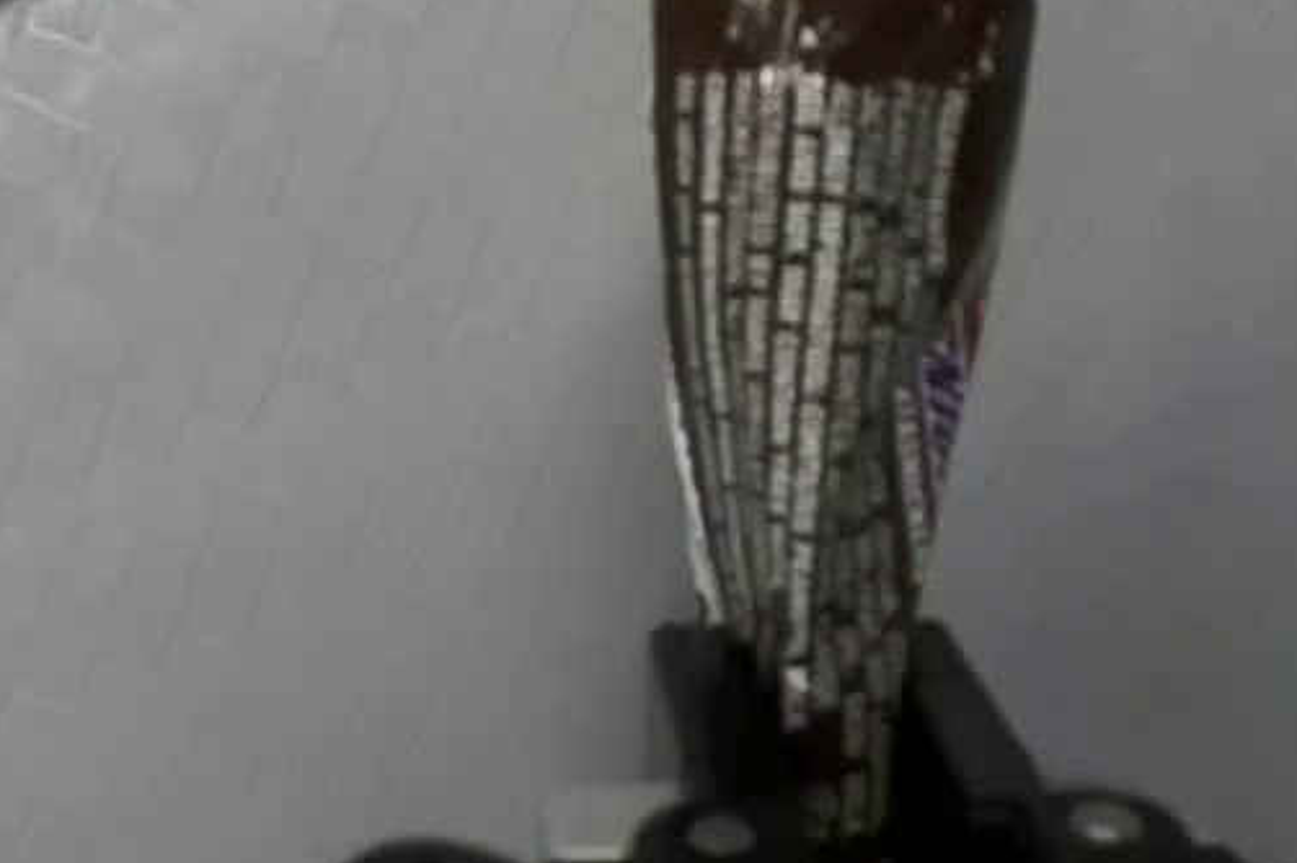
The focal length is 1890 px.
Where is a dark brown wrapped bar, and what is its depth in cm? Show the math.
Pixel: (822, 288)
Opposite edges: (667, 329), (975, 329)
Size in the image = 975 - 667 = 308 px
Real size ≈ 2.3 cm
Depth = focal length × real size / size in the image = 1890 × 2.3 / 308 = 14.1 cm
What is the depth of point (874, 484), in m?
0.143
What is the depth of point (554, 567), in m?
0.225
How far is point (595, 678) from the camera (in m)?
0.228
